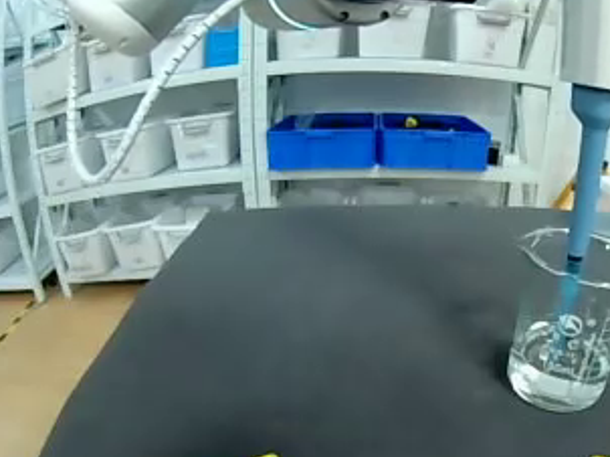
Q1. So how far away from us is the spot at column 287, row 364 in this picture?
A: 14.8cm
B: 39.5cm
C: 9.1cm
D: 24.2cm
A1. D

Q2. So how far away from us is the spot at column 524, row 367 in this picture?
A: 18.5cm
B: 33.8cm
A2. A

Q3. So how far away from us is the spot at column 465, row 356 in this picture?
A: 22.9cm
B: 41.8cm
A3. A

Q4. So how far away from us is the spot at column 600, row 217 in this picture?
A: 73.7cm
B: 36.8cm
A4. B

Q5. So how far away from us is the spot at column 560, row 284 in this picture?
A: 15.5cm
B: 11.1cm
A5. A

